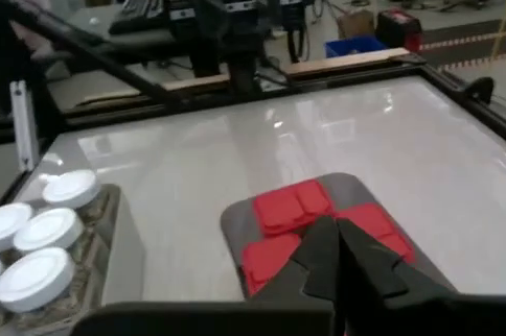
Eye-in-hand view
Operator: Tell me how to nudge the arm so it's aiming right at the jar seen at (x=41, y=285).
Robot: 18.6 cm left, 9.4 cm down
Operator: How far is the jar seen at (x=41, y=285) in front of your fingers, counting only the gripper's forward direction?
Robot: about 8.7 cm
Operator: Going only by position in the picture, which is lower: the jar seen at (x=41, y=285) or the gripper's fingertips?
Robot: the jar seen at (x=41, y=285)
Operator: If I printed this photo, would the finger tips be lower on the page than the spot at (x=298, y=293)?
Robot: no
